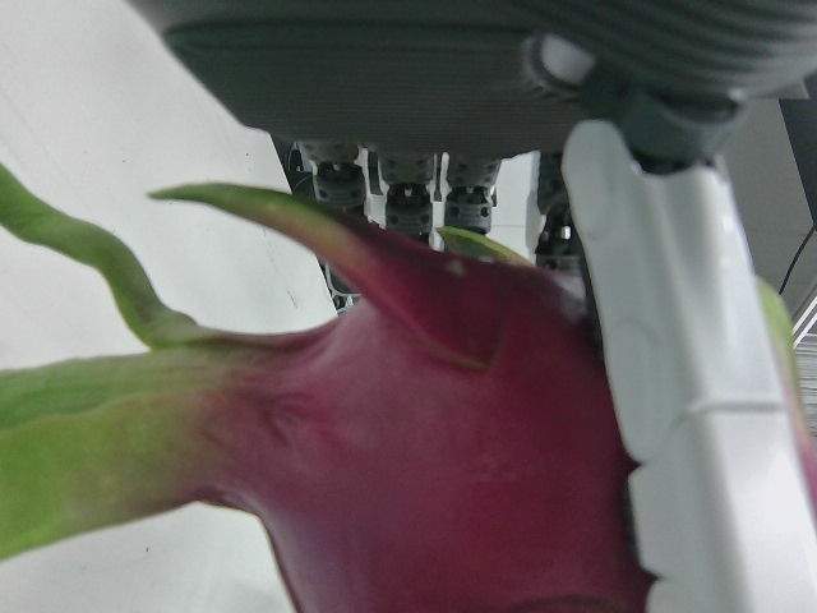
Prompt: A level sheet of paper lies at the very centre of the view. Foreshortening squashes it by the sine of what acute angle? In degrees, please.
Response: Around 11°

